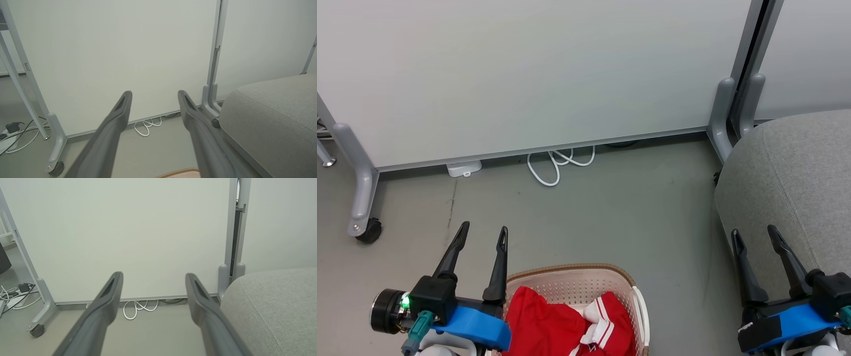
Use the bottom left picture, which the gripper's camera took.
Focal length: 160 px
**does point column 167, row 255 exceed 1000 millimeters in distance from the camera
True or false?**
False

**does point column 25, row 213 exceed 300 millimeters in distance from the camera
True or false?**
True

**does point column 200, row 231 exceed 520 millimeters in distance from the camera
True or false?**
True

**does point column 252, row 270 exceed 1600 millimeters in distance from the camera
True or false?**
False

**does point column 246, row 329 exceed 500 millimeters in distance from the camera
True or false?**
False

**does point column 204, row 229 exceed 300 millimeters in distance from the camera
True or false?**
True

